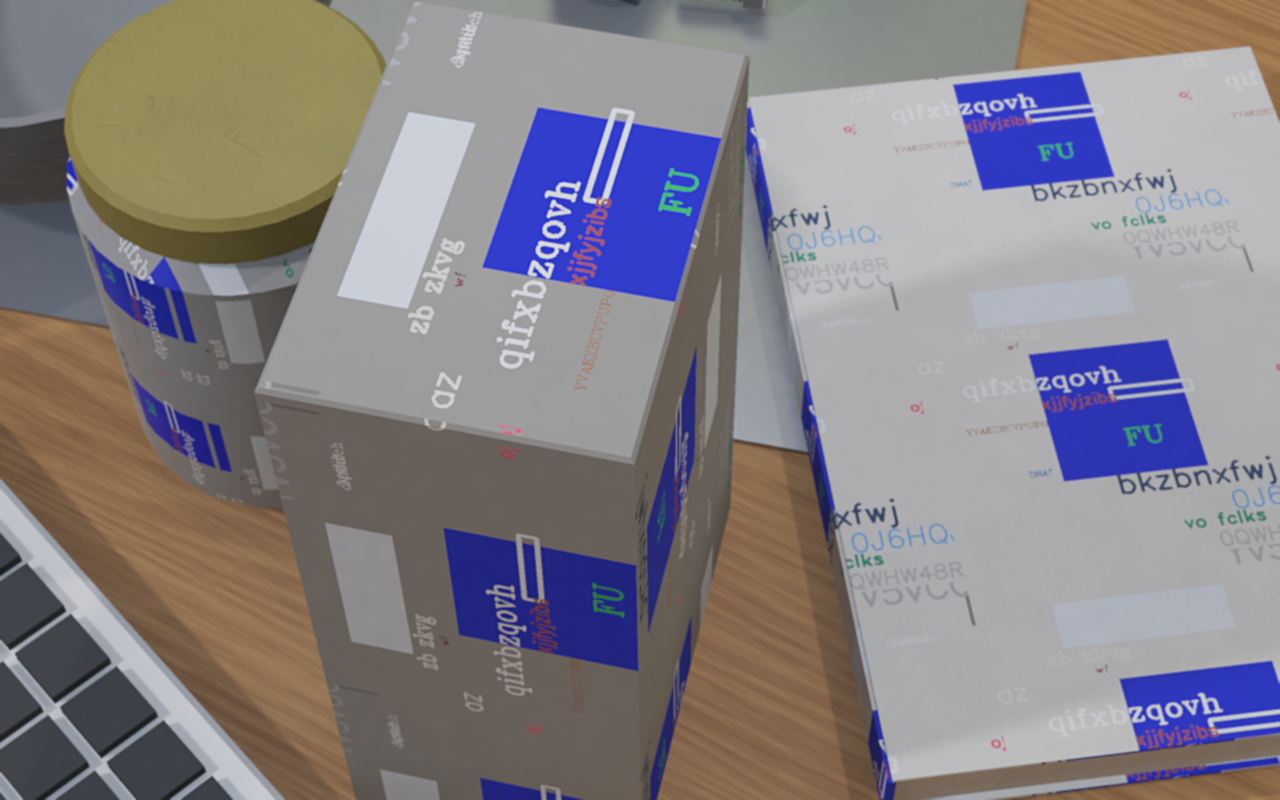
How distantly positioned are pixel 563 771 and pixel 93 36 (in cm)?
29.3

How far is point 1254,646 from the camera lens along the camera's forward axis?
21.38 inches

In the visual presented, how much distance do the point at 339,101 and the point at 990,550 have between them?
0.188 m

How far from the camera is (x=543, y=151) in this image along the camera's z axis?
440 mm

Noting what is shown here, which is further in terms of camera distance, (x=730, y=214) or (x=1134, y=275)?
(x=1134, y=275)

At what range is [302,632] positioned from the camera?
56.9cm

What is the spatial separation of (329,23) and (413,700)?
0.512 ft

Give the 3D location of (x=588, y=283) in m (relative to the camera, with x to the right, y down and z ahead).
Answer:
(-0.009, -0.021, 0.422)

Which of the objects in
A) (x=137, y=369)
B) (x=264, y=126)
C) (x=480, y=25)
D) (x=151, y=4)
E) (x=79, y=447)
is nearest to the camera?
(x=480, y=25)

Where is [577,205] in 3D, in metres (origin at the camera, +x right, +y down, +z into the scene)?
(-0.012, -0.036, 0.432)

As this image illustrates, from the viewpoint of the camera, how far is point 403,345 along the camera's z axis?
0.414m

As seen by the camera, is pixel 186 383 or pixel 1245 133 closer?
pixel 186 383

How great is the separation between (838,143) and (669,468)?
0.685 ft

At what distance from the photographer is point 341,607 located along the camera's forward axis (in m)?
0.467

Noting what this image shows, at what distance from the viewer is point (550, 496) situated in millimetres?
414

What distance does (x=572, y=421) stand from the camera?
40.4cm

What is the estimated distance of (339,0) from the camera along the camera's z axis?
69.2cm
